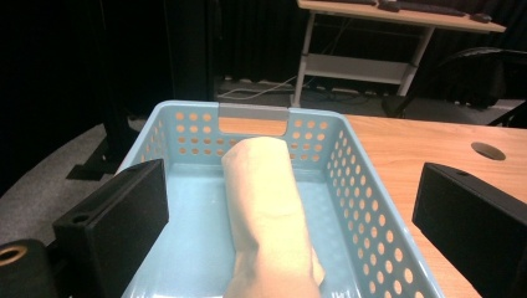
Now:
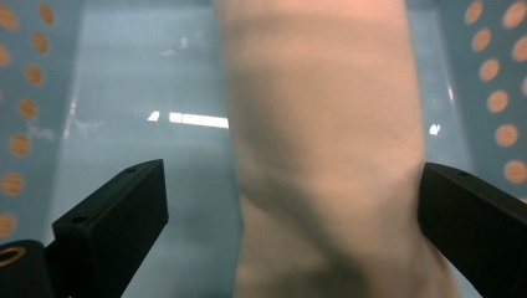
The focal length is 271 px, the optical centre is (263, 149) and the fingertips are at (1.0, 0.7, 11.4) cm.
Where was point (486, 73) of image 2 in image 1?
[350, 226]
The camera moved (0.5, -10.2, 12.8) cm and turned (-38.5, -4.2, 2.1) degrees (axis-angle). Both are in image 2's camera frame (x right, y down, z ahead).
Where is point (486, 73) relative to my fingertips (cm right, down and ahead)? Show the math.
Match in image 1: (350, 226)
Lens distortion: small
Without the rotation = (350, 226) rotated by (38.5, 4.2, -2.1) degrees = (377, 31)
Shift in x = 377 - 486 = -109 px
Pixels from centre = 377 - 263 = 114 px
Depth = (focal length · move right - pixels from centre · move ahead) / shift = (271 · 0.5 - 114 · 12.8) / (-109) = (135.5 - 1459.2) / (-109) = -1323.7 / (-109) = 12.1 cm
Right of the camera = (x - centre x) · depth / focal length = (486 - 263) · 12.1 / 271 = 10.0 cm
Down from the camera = (y - centre y) · depth / focal length = (73 - 149) · 12.1 / 271 = -3.4 cm
Offset = (right, down, depth) - fingertips = (10.0, -3.4, 12.1) - (1.0, 0.7, 11.4) = (9.0, -4.1, 0.7) cm
Between the fingers? no
